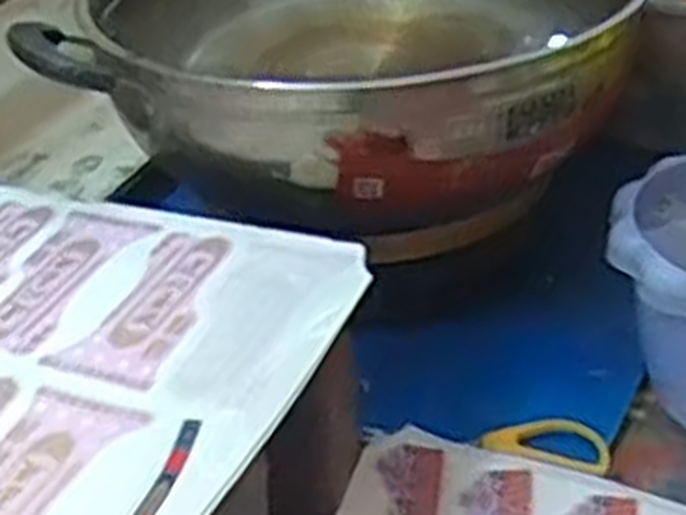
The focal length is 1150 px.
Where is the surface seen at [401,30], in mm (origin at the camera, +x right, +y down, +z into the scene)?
(37, -142, 719)

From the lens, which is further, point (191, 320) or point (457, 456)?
point (457, 456)

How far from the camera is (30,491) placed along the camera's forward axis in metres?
0.430

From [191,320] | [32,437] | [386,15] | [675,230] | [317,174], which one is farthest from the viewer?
[386,15]

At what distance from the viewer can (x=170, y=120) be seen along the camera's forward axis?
23.67 inches

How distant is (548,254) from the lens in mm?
758

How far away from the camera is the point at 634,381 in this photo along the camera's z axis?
0.648 m

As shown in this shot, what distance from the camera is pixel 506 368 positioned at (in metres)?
0.681

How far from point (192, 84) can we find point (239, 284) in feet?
0.371

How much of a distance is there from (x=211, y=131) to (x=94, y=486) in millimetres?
222

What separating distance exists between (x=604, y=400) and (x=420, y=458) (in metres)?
0.119

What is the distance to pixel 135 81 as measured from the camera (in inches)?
23.42

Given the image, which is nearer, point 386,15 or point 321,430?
point 321,430

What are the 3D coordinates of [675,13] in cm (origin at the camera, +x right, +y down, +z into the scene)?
(22.6, -16.6, 78.3)

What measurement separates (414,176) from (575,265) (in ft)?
0.741

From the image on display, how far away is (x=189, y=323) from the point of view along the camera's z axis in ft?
1.645

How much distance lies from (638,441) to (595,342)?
0.079m

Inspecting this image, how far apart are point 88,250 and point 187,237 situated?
49 millimetres

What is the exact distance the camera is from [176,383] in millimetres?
472

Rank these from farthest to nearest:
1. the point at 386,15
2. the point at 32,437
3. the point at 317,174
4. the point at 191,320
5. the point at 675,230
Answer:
the point at 386,15 → the point at 675,230 → the point at 317,174 → the point at 191,320 → the point at 32,437

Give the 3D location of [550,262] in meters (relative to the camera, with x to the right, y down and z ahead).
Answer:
(0.136, 0.003, 0.761)

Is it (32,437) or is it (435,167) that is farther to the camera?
(435,167)

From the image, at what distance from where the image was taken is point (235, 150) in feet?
1.946
